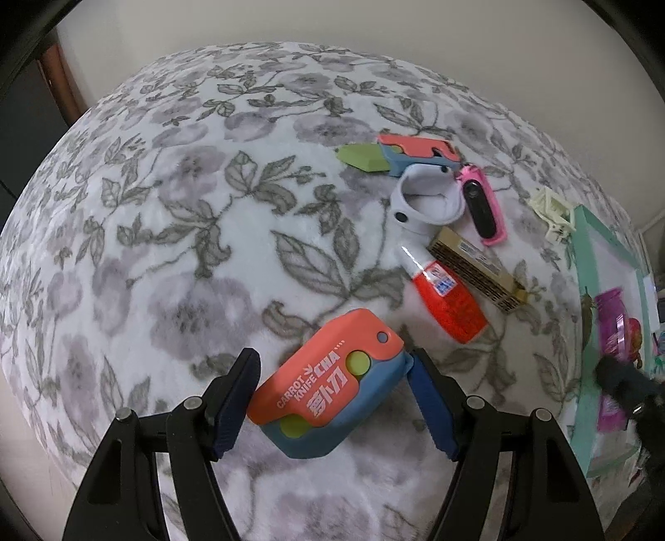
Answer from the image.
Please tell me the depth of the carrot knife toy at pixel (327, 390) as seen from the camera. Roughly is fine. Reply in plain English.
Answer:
Along the camera's viewing axis, the carrot knife toy at pixel (327, 390) is 0.10 metres out.
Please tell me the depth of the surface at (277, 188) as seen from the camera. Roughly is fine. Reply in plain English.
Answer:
Along the camera's viewing axis, the surface at (277, 188) is 0.18 metres out.
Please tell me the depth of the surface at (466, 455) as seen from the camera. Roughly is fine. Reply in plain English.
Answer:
Along the camera's viewing axis, the surface at (466, 455) is 0.05 metres out.
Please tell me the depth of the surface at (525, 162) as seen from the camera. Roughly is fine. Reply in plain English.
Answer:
Along the camera's viewing axis, the surface at (525, 162) is 0.23 metres out.
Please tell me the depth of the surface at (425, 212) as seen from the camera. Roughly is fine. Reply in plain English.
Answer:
Along the camera's viewing axis, the surface at (425, 212) is 0.18 metres out.
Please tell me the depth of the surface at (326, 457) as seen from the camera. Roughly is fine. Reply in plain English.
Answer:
Along the camera's viewing axis, the surface at (326, 457) is 0.12 metres out.
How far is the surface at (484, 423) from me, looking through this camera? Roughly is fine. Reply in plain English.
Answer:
The z-distance from the camera to the surface at (484, 423) is 0.06 metres.
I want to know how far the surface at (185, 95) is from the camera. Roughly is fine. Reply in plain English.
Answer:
In this image, the depth of the surface at (185, 95) is roughly 0.23 metres.
